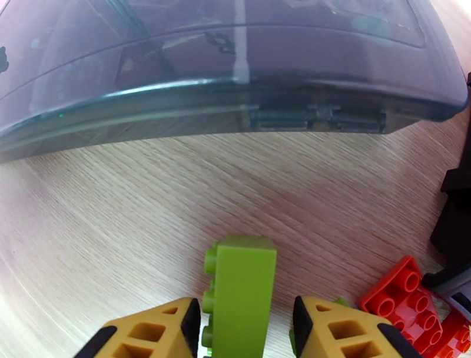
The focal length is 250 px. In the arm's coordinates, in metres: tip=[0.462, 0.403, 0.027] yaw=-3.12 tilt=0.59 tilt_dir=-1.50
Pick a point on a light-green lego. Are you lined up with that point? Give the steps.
Light-green lego: pixel (242, 283)
Spot straight below the gripper: (248, 308)
Gap right in the image ≈ -0.002 m
Gap up in the image ≈ 0.016 m
Image right, in the arm's axes = (cos(yaw), sin(yaw)) = (cos(-3.12), sin(-3.12)) = (-1.000, -0.022)
Image up, in the arm's axes = (-sin(yaw), cos(yaw)) = (0.022, -1.000)
Move = gap right × image right + gap up × image up = -0.002 × (-1.000, -0.022) + 0.016 × (0.022, -1.000) = (0.002, -0.016) m
Goal = tip + move = (0.462, 0.403) + (0.002, -0.016) = (0.464, 0.387) m
Length of the move = √(0.002² + (-0.016)²) = 0.016 m
Lined up (within 0.02 m)? 0.016 < 0.02, so yes
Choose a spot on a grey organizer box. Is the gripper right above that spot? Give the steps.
Grey organizer box: pixel (235, 76)
Spot straight below the gripper: (248, 308)
Gap right in the image ≈ -0.002 m
Gap up in the image ≈ 0.069 m
Image right, in the arm's axes = (cos(yaw), sin(yaw)) = (cos(-3.12), sin(-3.12)) = (-1.000, -0.022)
Image up, in the arm's axes = (-sin(yaw), cos(yaw)) = (0.022, -1.000)
Move = gap right × image right + gap up × image up = -0.002 × (-1.000, -0.022) + 0.069 × (0.022, -1.000) = (0.004, -0.069) m
Goal = tip + move = (0.462, 0.403) + (0.004, -0.069) = (0.466, 0.334) m
Length of the move = √(0.004² + (-0.069)²) = 0.069 m
Lined up (within 0.02 m)? 0.069 ≥ 0.02, so no
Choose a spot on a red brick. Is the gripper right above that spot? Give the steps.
Red brick: pixel (400, 297)
Spot straight below the gripper: (248, 308)
Gap right in the image ≈ 0.068 m
Gap up in the image ≈ -0.001 m
Image right, in the arm's axes = (cos(yaw), sin(yaw)) = (cos(-3.12), sin(-3.12)) = (-1.000, -0.022)
Image up, in the arm's axes = (-sin(yaw), cos(yaw)) = (0.022, -1.000)
Move = gap right × image right + gap up × image up = 0.068 × (-1.000, -0.022) + (-0.001) × (0.022, -1.000) = (-0.068, 0.000) m
Goal = tip + move = (0.462, 0.403) + (-0.068, 0.000) = (0.394, 0.403) m
Length of the move = √((-0.068)² + 0.000²) = 0.068 m
Lined up (within 0.02 m)? 0.068 ≥ 0.02, so no
